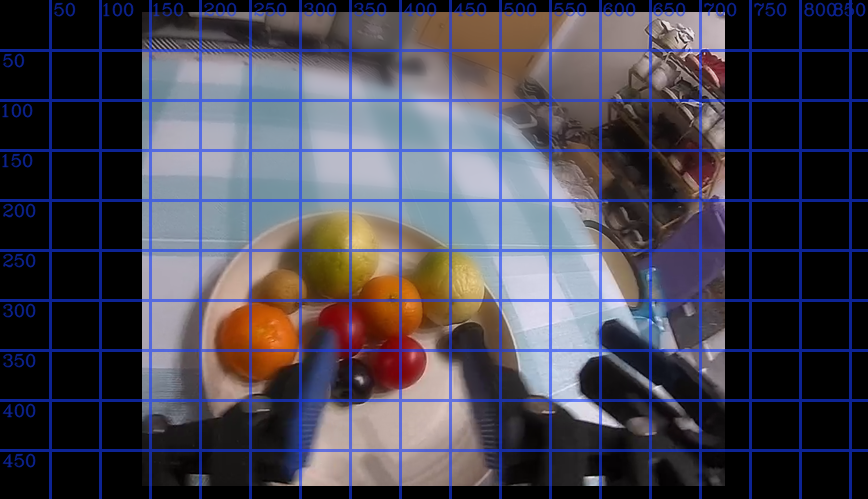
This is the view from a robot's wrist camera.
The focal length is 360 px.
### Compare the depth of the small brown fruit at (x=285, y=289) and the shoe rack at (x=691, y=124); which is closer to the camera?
The small brown fruit

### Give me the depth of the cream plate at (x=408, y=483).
About 19.0 centimeters

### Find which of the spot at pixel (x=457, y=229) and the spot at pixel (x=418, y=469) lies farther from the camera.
The spot at pixel (x=457, y=229)

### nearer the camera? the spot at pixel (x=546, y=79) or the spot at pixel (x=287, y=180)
The spot at pixel (x=287, y=180)

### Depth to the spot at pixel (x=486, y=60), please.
About 233.3 centimeters

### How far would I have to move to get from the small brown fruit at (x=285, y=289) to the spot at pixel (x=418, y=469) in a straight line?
About 14.5 centimeters

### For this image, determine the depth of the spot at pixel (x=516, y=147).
About 54.5 centimeters

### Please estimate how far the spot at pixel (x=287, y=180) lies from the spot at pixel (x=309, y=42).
About 153.4 centimeters

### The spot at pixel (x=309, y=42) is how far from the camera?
About 142.5 centimeters

